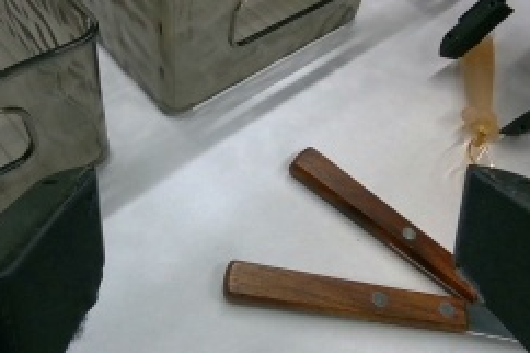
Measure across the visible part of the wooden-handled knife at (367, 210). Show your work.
Physical size ≈ 9.1 cm
Endpoints: (296, 156), (467, 285)
Apparent size = √((467 − 296)² + (285 − 156)²) = 214 px
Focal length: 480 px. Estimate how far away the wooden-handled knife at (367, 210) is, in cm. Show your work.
Distance = focal length × physical size / apparent size = 480 × 9.1 / 214 = 20.4 cm
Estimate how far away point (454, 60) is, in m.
0.295
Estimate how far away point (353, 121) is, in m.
0.254
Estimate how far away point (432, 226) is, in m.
0.222
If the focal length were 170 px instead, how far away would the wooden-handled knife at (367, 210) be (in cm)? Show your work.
Distance = focal length × physical size / apparent size = 170 × 9.1 / 214 = 7.2 cm
